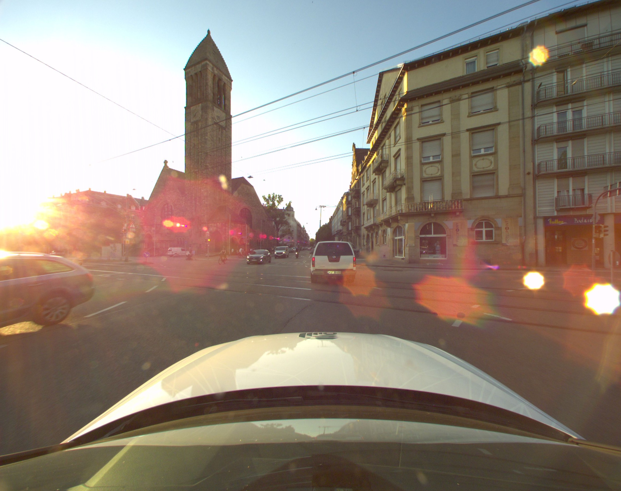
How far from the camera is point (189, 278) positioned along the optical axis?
11.9 m

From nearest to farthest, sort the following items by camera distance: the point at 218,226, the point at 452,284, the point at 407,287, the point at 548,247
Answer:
1. the point at 407,287
2. the point at 452,284
3. the point at 548,247
4. the point at 218,226

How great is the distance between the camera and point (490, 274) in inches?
543

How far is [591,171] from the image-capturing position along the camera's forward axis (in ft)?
55.1

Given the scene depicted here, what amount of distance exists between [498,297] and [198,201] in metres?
53.3

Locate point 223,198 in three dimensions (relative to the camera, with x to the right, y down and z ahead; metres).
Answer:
(-20.82, -10.33, 52.92)

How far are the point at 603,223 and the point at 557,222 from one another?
98.5 inches

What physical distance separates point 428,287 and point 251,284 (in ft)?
23.0

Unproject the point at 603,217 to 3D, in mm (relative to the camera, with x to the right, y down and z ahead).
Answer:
(20955, -1921, 16876)

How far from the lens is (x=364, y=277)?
1180 centimetres

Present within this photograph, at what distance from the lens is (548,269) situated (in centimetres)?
1656

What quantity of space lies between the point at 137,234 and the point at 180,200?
17.8m

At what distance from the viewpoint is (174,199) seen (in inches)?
2076

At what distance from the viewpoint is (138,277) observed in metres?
12.6

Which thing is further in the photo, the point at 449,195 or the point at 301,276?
the point at 449,195

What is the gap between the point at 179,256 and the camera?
1716 inches

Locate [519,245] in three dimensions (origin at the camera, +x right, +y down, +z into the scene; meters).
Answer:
(16.26, 0.07, 18.45)

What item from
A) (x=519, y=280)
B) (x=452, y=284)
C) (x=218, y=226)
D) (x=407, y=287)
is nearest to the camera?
(x=407, y=287)

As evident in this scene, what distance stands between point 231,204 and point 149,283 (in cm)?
4977

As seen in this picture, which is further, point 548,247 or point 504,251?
point 548,247

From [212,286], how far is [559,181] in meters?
25.1

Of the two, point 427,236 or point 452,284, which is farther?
point 427,236

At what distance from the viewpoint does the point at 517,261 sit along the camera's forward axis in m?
18.5
